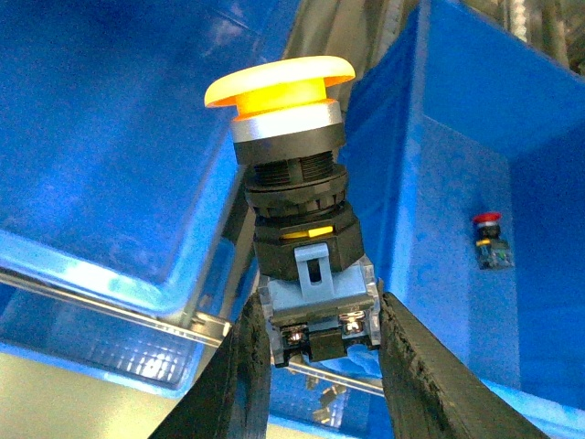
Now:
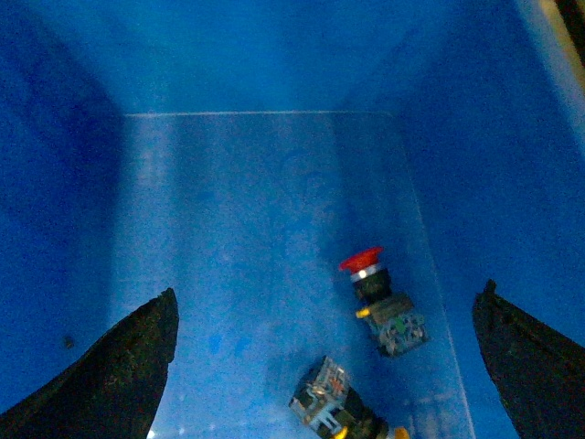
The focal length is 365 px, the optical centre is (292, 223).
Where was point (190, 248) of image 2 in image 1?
hidden
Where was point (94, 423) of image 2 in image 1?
on the gripper
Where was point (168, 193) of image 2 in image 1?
hidden
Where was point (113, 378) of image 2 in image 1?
on the gripper
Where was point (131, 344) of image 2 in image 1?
on the gripper
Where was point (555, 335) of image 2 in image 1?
on the gripper
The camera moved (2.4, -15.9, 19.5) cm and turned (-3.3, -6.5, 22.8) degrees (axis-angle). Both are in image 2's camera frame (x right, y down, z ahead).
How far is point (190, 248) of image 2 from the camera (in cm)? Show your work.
In image 1: hidden, so can't triangulate
Estimated depth ≈ 30.0 cm
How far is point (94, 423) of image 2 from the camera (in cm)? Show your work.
In image 1: it moves with the camera, so can't triangulate
Estimated depth ≈ 6.7 cm
